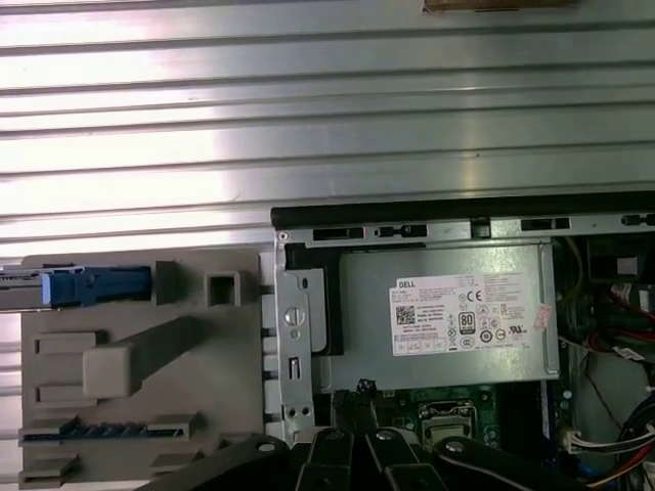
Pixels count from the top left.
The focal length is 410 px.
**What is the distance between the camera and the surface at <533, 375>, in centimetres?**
22.3

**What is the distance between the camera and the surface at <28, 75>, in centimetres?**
37.9

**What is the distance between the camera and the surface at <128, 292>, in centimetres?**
30.2

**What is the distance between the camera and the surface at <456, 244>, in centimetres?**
22.2

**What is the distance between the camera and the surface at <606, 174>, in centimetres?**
38.8

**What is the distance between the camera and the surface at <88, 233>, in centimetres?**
37.5

